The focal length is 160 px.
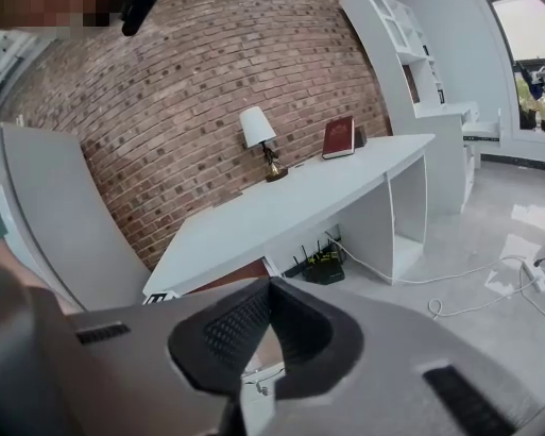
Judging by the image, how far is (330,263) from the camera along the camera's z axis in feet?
3.543

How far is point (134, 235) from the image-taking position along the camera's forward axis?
2.621 feet

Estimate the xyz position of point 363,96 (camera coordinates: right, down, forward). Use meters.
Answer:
(0.724, -0.926, 0.935)

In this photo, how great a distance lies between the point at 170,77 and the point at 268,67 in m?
0.570

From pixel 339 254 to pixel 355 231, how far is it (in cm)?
29.1

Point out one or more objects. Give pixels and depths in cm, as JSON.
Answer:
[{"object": "brick wall", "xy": [193, 60], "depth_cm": 58.0}, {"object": "lamp", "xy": [258, 133], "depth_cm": 68.3}, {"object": "red book", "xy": [339, 136], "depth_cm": 68.2}]

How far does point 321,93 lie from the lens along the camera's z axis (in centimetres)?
84.7

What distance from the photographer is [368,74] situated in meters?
0.884

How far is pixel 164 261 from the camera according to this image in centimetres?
47.6

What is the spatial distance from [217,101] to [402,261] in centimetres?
140.4

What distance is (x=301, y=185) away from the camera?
593 millimetres

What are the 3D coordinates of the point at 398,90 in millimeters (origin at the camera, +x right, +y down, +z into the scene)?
(939, -895, 767)

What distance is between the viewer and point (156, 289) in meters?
0.343

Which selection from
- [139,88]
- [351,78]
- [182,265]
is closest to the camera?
[182,265]

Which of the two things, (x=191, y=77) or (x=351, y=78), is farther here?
(x=351, y=78)

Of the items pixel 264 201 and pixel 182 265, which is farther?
pixel 264 201

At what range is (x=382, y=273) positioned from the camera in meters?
0.803

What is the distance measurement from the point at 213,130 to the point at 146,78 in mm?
516
